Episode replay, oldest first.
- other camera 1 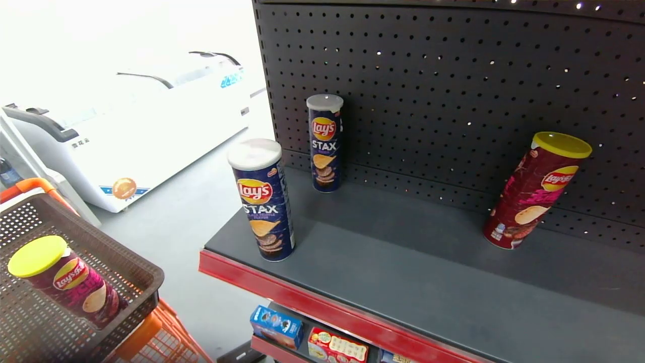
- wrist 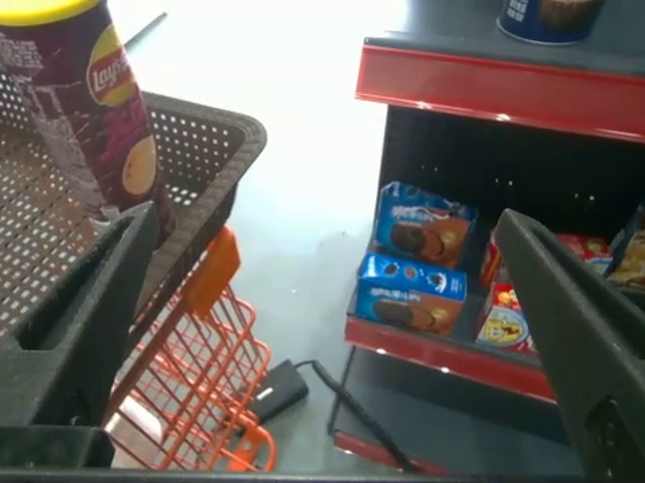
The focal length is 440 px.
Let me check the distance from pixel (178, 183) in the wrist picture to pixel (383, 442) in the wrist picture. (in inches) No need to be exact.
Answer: 29 inches
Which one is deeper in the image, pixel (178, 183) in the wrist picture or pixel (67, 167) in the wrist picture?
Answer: pixel (178, 183) in the wrist picture
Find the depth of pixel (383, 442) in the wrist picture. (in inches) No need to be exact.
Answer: 36 inches
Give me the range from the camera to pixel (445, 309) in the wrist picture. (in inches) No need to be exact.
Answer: 10 inches
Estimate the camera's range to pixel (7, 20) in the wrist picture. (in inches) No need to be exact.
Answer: 8 inches
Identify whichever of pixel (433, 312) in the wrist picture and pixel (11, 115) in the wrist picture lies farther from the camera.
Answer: pixel (11, 115) in the wrist picture
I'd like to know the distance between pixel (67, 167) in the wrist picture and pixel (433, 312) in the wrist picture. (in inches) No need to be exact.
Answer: 10 inches
